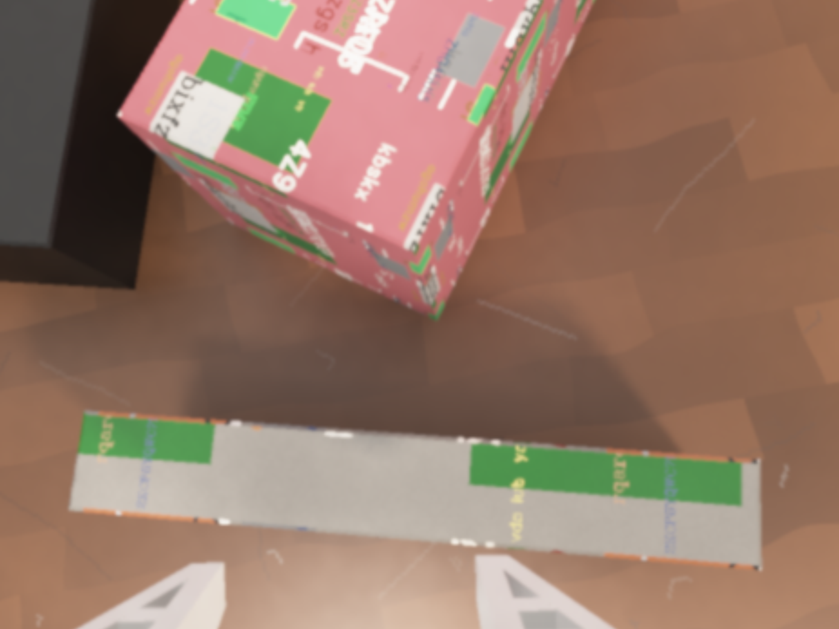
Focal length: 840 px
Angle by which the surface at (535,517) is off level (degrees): 0
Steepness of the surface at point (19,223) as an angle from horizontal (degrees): 0
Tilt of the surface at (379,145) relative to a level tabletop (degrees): 0
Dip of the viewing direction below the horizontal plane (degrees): 79
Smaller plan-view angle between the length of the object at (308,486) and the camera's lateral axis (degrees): 4
